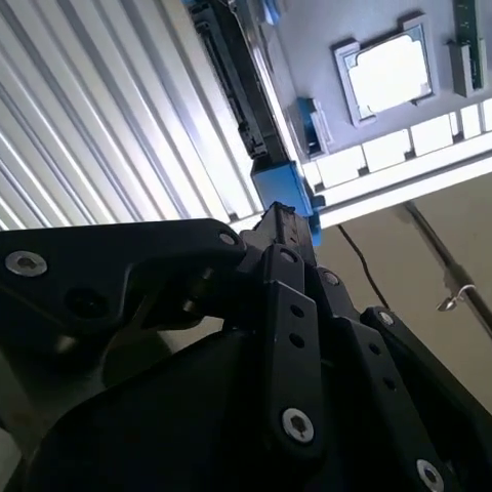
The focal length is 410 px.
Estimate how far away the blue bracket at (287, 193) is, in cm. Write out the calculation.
True size ≈ 3.7 cm
Endpoints: (267, 169), (320, 234)
Apparent size = √((320 − 267)² + (234 − 169)²) = 84 px
Depth = focal length × true size / apparent size = 410 × 3.7 / 84 = 18.1 cm
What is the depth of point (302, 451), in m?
0.06
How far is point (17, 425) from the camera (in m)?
0.07
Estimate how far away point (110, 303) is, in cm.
7.4
